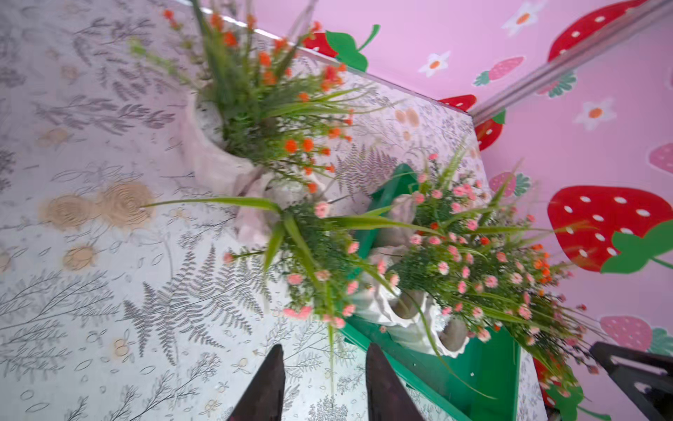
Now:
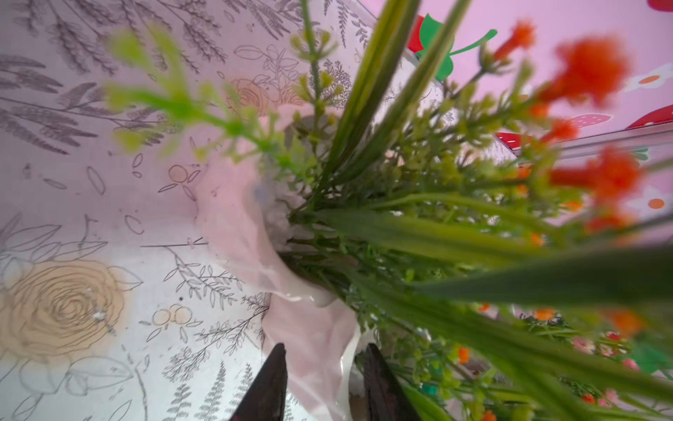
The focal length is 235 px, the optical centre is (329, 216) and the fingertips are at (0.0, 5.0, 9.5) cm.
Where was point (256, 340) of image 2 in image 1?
[233, 234]
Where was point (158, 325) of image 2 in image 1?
[172, 217]
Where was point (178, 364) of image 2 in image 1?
[186, 240]
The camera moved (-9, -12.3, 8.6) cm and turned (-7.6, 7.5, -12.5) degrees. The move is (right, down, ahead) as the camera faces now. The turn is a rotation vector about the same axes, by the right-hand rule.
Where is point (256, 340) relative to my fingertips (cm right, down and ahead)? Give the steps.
Match in image 1: (233, 234)
Lens distortion: small
With the camera's turn undone = (233, 234) rotated by (7.6, -7.5, 12.5) degrees = (196, 177)
Parallax in y = 177 − 340 = -163 px
Pixels from centre = 177 − 216 = -39 px
Depth = (focal length × move down − pixels from centre × move ahead) ÷ parallax = (235 × (-12.3) − (-39) × 8.6) ÷ (-163) = (-2890.5 − (-335.4)) ÷ (-163) = -2555.1 ÷ (-163) = 15.7 cm
Right of the camera ≈ -4.9 cm
Down from the camera ≈ 7.7 cm
From the fingertips = (right, down, depth) − fingertips = (-4.9, 7.7, 15.7) − (0.0, 5.0, 9.5) = (-4.9, 2.7, 6.2) cm
Between the fingers? no
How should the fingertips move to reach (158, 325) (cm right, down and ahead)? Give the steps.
Match in image 1: (172, 217)
Lens distortion: small
With the camera's turn undone = (172, 217) rotated by (7.6, -7.5, 12.5) degrees = (127, 142)
Parallax in y = 142 − 325 = -183 px
Pixels from centre = 142 − 216 = -74 px
Depth = (focal length × move down − pixels from centre × move ahead) ÷ parallax = (235 × (-12.3) − (-74) × 8.6) ÷ (-183) = (-2890.5 − (-636.4)) ÷ (-183) = -2254.1 ÷ (-183) = 12.3 cm
Right of the camera ≈ -8.9 cm
Down from the camera ≈ 5.3 cm
From the fingertips = (right, down, depth) − fingertips = (-8.9, 5.3, 12.3) − (0.0, 5.0, 9.5) = (-8.9, 0.3, 2.8) cm
Between the fingers? no
